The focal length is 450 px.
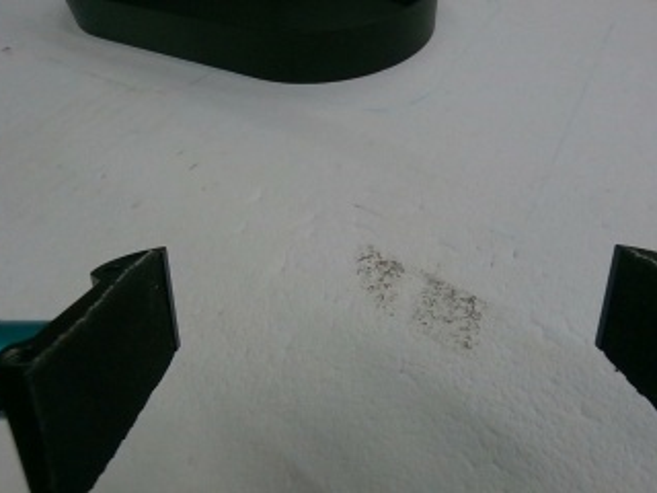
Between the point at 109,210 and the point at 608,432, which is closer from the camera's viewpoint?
the point at 608,432

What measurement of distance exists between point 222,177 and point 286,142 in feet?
0.120

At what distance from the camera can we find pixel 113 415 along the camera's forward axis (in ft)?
0.227

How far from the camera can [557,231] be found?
0.170m

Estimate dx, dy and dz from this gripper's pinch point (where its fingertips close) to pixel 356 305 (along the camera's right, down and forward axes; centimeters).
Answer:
(-0.2, 1.4, 4.4)

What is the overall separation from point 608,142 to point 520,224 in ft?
0.237

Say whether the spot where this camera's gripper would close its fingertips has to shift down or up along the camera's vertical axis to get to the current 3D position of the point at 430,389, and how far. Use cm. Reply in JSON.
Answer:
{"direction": "down", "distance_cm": 3.7}

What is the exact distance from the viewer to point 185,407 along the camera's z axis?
5.41 inches

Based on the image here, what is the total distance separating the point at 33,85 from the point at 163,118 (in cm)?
10.7

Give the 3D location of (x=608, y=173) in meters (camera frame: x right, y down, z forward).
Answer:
(0.121, -0.031, 0.188)

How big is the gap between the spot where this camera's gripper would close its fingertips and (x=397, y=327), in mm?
44

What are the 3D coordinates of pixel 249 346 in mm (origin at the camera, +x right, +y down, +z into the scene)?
(-26, 33, 149)

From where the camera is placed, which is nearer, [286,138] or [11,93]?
[286,138]

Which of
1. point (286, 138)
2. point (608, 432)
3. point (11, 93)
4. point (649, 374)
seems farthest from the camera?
point (11, 93)

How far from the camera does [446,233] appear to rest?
17.4cm

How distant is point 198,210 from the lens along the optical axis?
195 mm

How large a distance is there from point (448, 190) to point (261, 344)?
10.1 centimetres

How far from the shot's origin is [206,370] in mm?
145

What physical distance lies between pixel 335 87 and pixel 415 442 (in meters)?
0.194

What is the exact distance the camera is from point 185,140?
0.754 ft

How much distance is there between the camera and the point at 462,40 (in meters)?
0.277

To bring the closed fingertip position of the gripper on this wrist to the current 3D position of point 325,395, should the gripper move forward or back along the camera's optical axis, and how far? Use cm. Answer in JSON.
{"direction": "forward", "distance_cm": 2.4}

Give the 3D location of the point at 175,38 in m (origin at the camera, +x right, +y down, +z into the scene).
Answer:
(-0.095, -0.130, 0.280)

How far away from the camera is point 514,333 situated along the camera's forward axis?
0.472 feet

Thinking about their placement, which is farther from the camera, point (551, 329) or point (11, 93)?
point (11, 93)

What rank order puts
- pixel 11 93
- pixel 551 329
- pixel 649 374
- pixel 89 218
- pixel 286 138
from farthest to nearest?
1. pixel 11 93
2. pixel 286 138
3. pixel 89 218
4. pixel 551 329
5. pixel 649 374

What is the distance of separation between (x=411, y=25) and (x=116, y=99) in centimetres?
17.7
